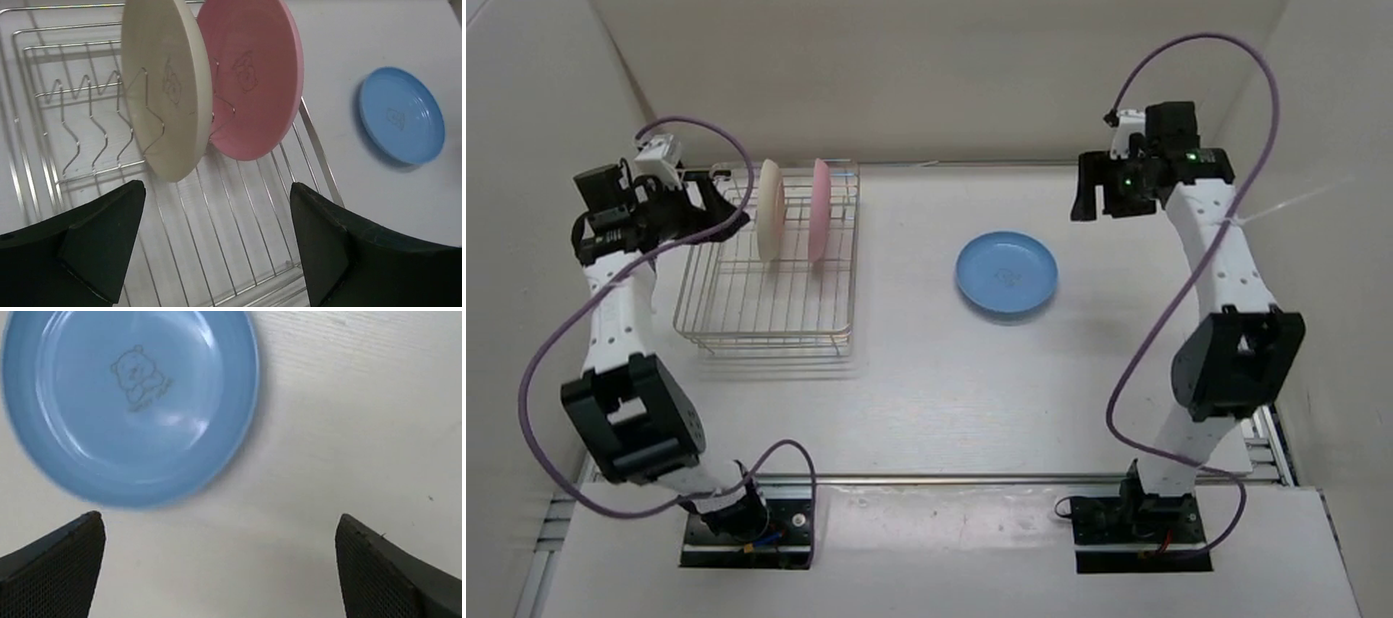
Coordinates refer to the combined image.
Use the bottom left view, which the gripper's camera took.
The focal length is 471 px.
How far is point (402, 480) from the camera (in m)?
0.34
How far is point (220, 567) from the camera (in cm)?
37.9
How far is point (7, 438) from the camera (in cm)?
39.3
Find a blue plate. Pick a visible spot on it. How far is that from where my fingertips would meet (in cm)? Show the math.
Where the fingertips would meet: at (218, 523), depth: about 14.9 cm
Blue plate: at (129, 370), depth: about 35.9 cm
Forward = object depth - fingertip depth = 35.9 - 14.9 = 21.0 cm
Right of the fingertips: about -7.7 cm
Down from the fingertips: about -9.4 cm
Distance = sqrt(forward^2 + right^2 + down^2) = sqrt(21.0^2 + (-7.7)^2 + (-9.4)^2) = 24.3 cm
